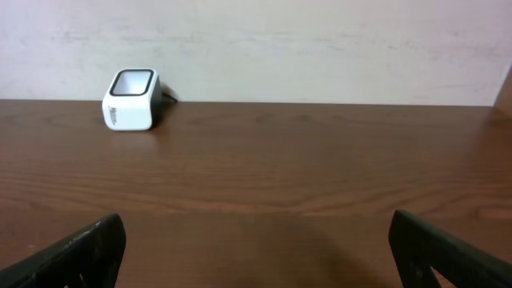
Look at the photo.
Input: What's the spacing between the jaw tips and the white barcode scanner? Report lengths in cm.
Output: 43.5
